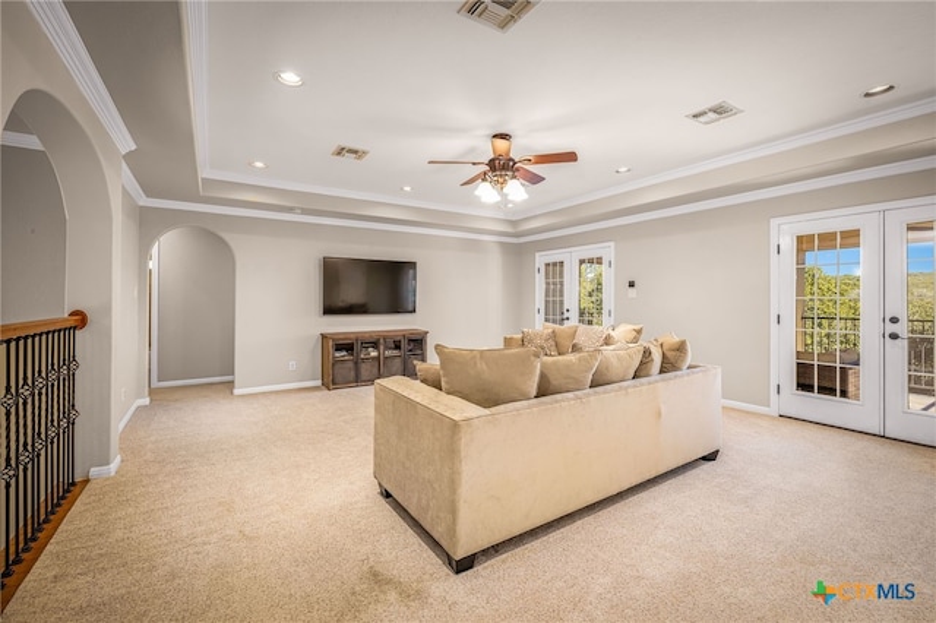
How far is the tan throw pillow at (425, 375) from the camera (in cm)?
255.5
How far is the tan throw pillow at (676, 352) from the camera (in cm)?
311.5
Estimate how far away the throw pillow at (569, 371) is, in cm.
240.8
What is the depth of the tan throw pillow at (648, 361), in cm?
289.8
